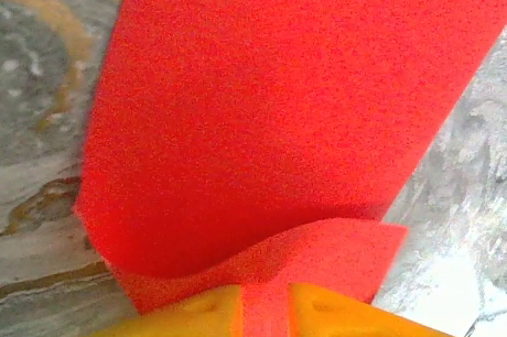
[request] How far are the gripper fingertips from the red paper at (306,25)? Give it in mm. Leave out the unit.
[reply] 60
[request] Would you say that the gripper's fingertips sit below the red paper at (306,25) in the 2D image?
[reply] yes
